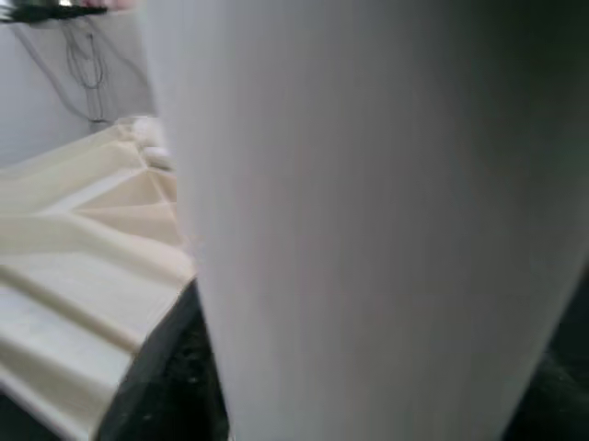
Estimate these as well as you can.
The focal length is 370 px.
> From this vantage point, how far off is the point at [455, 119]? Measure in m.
0.046 metres
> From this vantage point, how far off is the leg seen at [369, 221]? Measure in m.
0.052 metres
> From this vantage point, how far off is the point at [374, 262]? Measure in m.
0.053 metres
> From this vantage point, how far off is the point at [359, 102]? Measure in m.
0.048 metres
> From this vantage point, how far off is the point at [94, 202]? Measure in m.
0.383 metres
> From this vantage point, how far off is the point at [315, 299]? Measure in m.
0.056 metres
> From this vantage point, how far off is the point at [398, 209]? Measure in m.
0.050 metres
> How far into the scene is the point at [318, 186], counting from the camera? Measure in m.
0.052 metres
